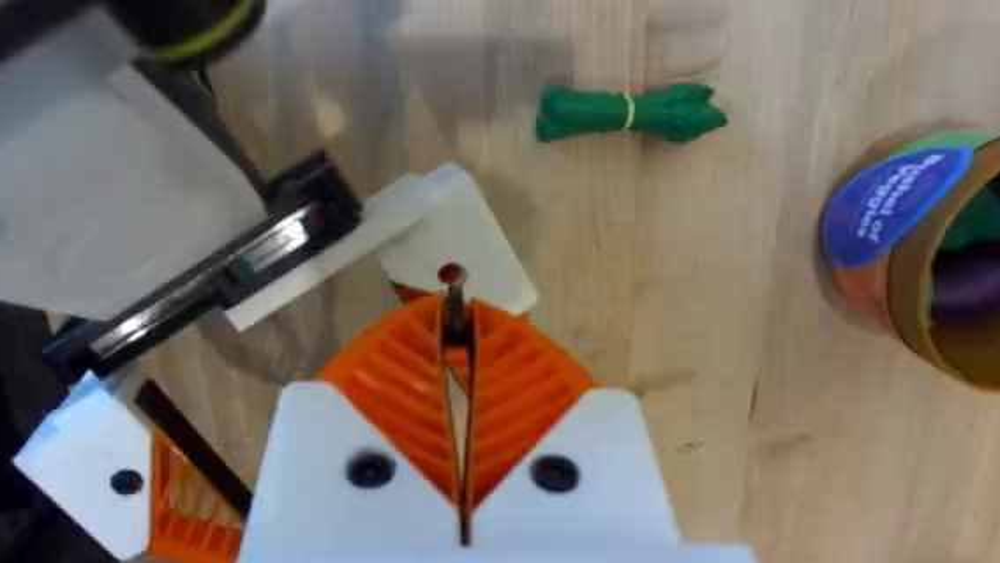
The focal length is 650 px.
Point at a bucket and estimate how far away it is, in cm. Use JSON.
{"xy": [914, 210], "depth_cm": 33.0}
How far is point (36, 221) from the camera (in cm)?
12.6
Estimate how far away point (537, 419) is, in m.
0.16
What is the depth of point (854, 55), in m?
0.38
